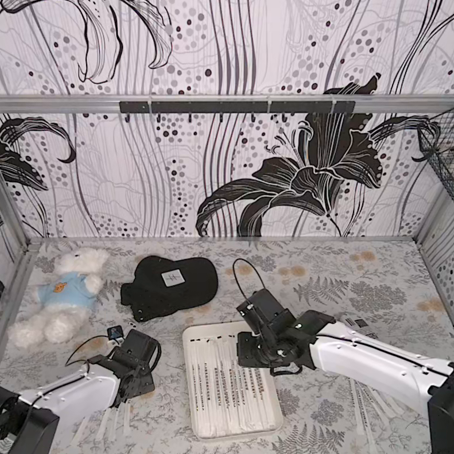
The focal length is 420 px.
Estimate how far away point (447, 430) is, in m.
0.459
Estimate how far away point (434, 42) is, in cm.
86.5
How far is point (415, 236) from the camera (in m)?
1.264
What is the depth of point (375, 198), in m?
1.182
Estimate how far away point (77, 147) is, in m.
1.047
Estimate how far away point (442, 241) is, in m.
1.193
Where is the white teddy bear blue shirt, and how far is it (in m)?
(67, 298), 1.018 m
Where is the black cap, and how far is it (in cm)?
(159, 286), 108.7 cm
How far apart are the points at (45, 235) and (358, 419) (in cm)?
98.7
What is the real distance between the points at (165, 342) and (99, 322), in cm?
17.9
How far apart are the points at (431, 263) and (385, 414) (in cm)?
56.0
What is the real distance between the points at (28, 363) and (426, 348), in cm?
95.0
